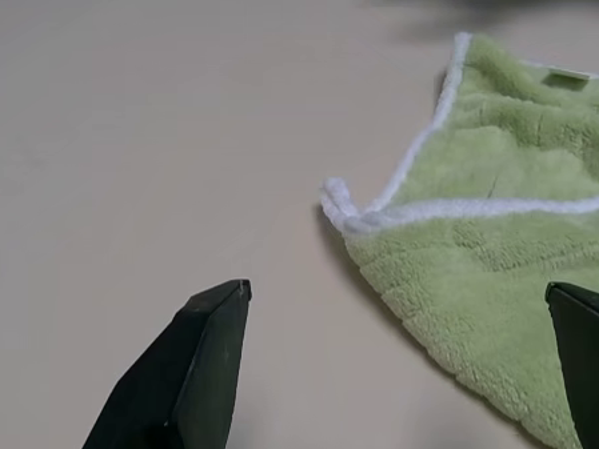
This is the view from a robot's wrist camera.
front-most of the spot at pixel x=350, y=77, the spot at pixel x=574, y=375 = spot at pixel x=574, y=375
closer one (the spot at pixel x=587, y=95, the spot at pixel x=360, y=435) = spot at pixel x=360, y=435
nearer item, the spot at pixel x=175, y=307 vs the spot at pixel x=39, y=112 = spot at pixel x=175, y=307
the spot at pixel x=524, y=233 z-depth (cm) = 23.9
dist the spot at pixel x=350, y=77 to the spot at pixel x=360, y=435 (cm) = 27.2
